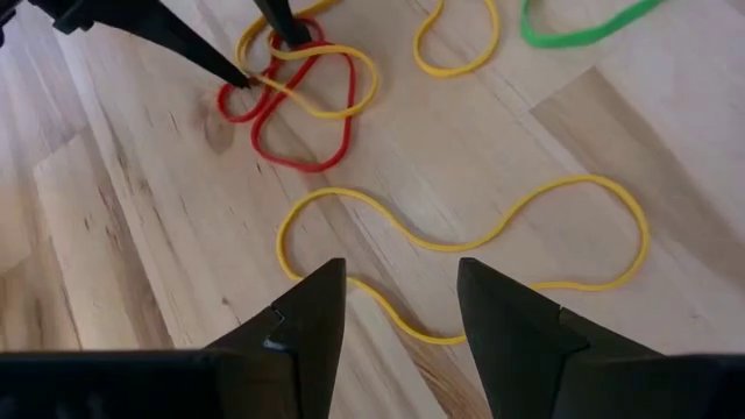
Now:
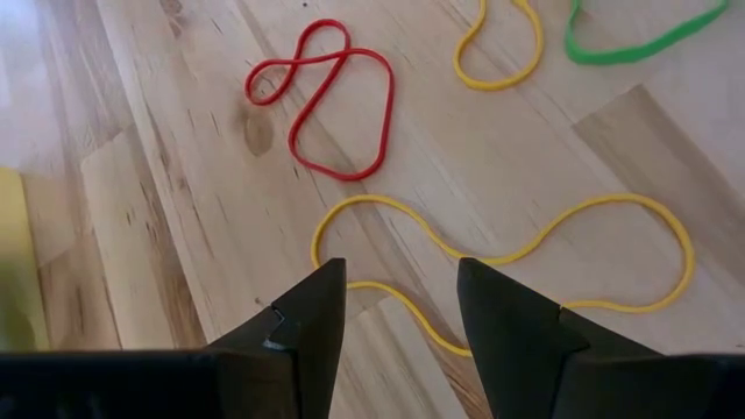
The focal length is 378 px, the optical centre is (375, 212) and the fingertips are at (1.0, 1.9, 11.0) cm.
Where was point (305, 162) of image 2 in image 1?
[268, 157]
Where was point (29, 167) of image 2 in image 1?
out of view
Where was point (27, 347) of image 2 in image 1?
out of view
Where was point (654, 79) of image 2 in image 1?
[607, 61]
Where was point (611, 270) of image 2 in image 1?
[573, 250]
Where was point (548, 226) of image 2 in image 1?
[511, 210]
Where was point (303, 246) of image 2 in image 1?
[268, 243]
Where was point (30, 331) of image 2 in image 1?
out of view
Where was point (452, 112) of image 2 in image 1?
[413, 100]
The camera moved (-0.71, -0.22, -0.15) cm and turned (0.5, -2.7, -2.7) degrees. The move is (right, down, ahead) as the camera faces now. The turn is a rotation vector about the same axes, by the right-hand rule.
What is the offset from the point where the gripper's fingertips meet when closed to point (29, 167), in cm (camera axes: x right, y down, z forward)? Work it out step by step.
Same point in image 1: out of view, so can't triangulate
Estimated depth ≈ 23.6 cm
Right of the camera ≈ -21.9 cm
Down from the camera ≈ -2.9 cm
Offset = (right, down, depth) - fingertips = (-21.9, -2.9, 23.6) - (1.0, 1.9, 11.0) = (-22.9, -4.8, 12.6) cm
Is that point where the fingertips would close? no
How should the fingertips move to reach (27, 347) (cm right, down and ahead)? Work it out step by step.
Same point in image 1: out of view, so can't triangulate
Estimated depth ≈ 18.3 cm
Right of the camera ≈ -17.1 cm
Down from the camera ≈ 6.6 cm
Offset = (right, down, depth) - fingertips = (-17.1, 6.6, 18.3) - (1.0, 1.9, 11.0) = (-18.1, 4.7, 7.3) cm
Is that point where the fingertips would close? no
